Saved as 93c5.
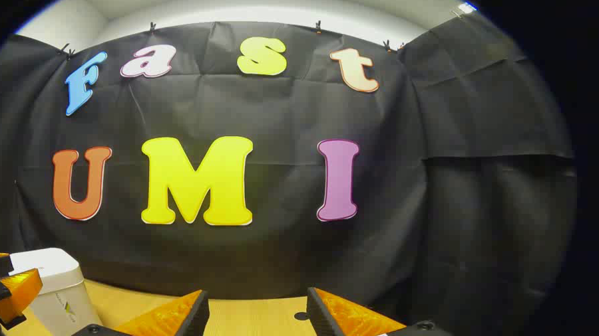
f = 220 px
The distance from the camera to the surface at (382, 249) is 28.4 inches.
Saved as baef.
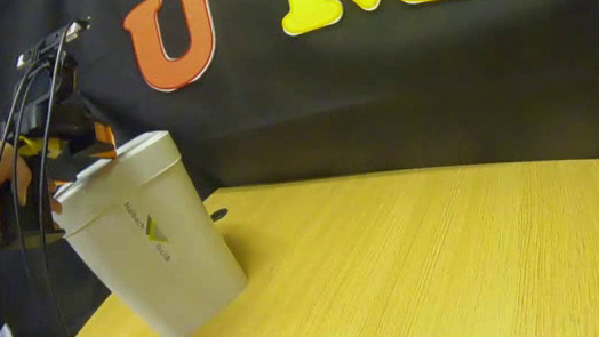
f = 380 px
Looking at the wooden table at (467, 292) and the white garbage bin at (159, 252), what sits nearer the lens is the wooden table.
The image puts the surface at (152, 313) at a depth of 19.1 inches.
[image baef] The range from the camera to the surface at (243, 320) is 19.3 inches.
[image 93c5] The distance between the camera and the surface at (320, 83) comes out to 30.5 inches.
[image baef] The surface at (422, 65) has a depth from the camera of 22.0 inches.
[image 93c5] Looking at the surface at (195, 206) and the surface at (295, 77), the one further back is the surface at (295, 77).
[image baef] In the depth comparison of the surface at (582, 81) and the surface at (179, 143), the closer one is the surface at (582, 81).
